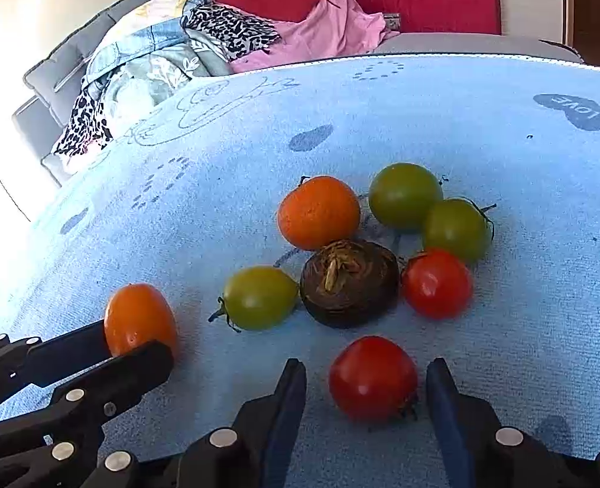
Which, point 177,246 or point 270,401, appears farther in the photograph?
point 177,246

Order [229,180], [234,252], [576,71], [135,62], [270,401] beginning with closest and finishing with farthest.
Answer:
[270,401]
[234,252]
[229,180]
[576,71]
[135,62]

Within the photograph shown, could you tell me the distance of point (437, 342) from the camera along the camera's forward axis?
12.7cm

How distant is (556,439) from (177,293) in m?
0.19

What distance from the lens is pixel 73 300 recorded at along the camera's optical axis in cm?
21.7

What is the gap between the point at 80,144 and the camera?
4.185 feet

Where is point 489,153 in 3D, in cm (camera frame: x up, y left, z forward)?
(6.0, -11.6, 20.2)

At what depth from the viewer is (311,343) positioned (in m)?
0.14

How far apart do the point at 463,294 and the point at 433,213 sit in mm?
41

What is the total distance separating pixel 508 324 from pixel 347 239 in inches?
2.99

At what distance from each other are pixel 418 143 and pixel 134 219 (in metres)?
0.22

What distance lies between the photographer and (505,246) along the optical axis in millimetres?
148

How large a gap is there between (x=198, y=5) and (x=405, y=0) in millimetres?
1909

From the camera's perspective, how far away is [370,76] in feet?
1.17

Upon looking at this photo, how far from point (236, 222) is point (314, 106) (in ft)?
0.50

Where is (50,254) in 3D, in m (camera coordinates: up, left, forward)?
(-0.003, 0.233, 0.278)

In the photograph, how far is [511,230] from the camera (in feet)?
0.50

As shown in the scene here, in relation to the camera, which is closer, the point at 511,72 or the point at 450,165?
the point at 450,165

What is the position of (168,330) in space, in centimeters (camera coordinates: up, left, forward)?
(-3.6, 5.8, 14.8)

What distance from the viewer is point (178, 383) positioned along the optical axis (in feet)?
0.49

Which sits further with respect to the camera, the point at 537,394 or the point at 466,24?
the point at 466,24

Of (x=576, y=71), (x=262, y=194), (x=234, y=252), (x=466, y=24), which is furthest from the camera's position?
(x=466, y=24)

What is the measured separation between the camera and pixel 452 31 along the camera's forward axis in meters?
2.34
